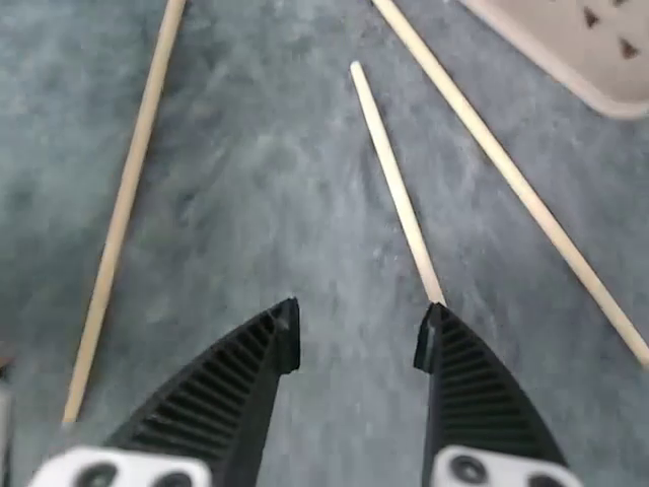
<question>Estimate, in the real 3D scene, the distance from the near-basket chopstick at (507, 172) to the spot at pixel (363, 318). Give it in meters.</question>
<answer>The distance is about 0.081 m.</answer>
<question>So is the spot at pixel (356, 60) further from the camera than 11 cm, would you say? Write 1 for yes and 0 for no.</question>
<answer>1</answer>
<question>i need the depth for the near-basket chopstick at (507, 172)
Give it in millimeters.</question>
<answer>Looks like 181 mm.</answer>
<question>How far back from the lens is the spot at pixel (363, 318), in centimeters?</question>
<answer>Looks like 18.4 cm.</answer>
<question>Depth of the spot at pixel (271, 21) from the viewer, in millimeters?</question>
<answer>Close to 185 mm.</answer>
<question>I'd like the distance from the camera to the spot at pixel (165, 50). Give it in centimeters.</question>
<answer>Roughly 18.7 cm from the viewpoint.</answer>
